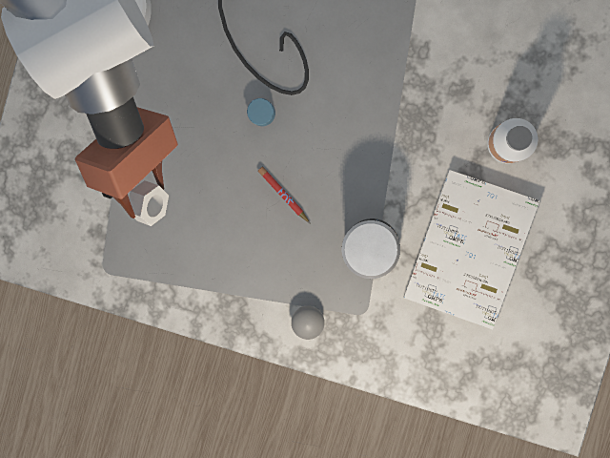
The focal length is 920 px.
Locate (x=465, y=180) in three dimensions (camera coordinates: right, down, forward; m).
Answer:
(0.215, -0.064, 1.239)

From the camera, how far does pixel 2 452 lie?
2.00 metres

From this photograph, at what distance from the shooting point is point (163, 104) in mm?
1291

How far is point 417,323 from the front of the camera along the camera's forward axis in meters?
1.27

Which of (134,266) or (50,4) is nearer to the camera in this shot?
(50,4)

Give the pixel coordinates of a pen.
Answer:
(282, 194)

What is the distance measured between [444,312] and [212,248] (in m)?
0.33

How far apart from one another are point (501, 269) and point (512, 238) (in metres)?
0.04

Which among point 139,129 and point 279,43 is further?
point 279,43

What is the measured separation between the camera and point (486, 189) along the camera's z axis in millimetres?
1237

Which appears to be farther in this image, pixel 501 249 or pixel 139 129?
pixel 501 249

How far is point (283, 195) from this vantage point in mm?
1271

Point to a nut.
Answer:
(149, 202)

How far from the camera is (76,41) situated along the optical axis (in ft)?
2.57

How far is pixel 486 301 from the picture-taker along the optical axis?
124.2 centimetres

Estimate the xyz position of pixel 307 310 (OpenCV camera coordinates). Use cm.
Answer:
(0.3, 11.0, 124.6)

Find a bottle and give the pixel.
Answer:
(513, 140)

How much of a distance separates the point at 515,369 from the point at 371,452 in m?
0.74

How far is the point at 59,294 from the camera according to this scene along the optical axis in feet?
4.32

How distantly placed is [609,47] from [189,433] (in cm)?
118.8
